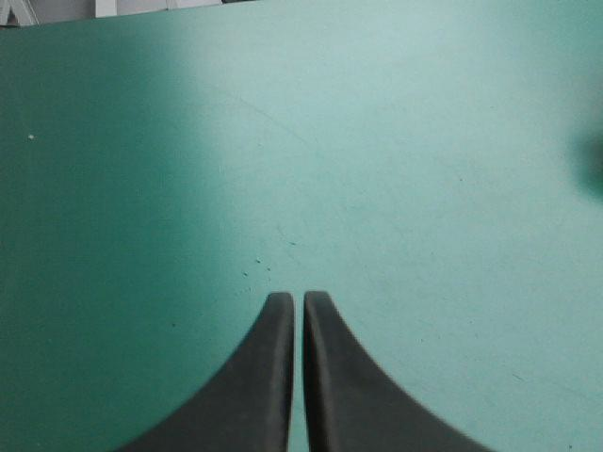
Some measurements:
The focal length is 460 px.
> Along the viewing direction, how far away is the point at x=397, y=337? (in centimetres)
29 cm.
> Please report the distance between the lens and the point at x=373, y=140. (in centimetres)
42 cm.
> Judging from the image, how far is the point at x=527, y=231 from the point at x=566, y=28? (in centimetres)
35 cm.
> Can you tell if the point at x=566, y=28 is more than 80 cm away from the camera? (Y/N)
N.
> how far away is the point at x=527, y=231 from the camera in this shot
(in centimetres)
35 cm.
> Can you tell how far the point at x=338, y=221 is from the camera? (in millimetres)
359 mm.
